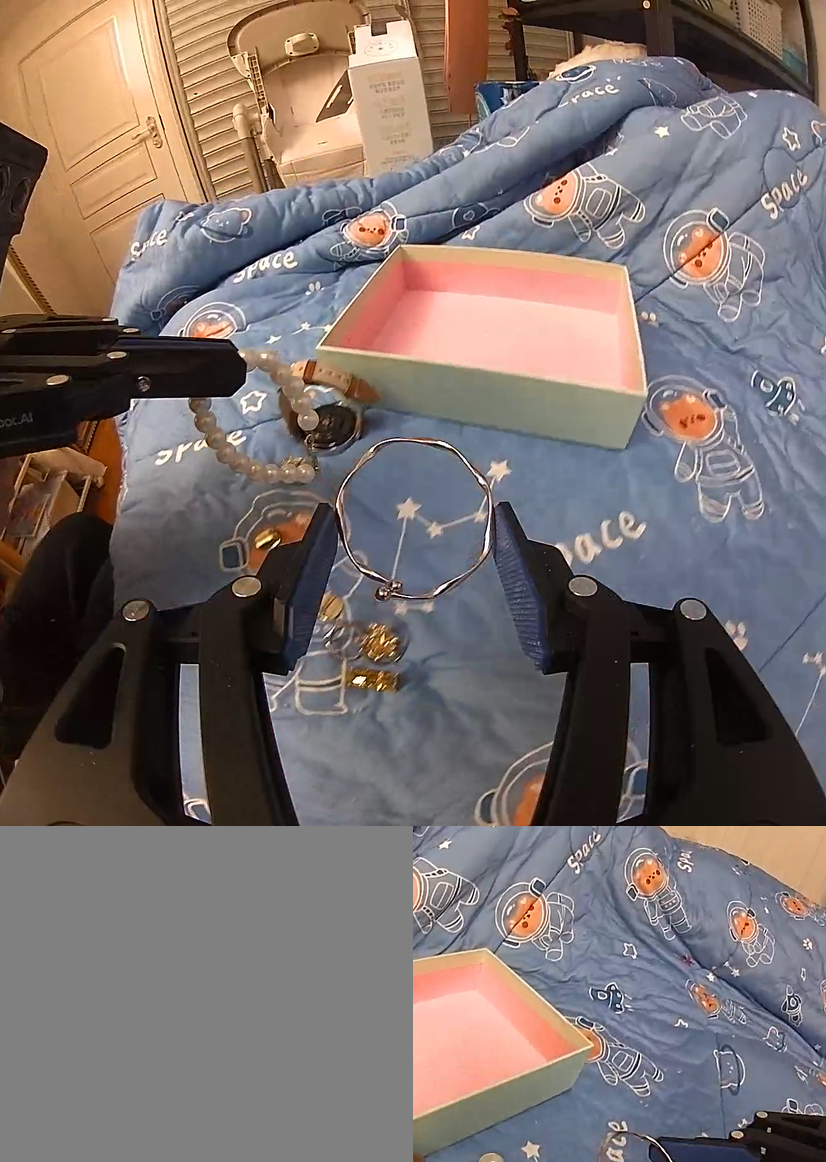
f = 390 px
From where the picture was taken, pixel <431, 1053> is about 284 mm away.
The range from the camera to pixel <529, 1152> is 248 mm.
From the lens, pixel <489, 974> is about 362 mm away.
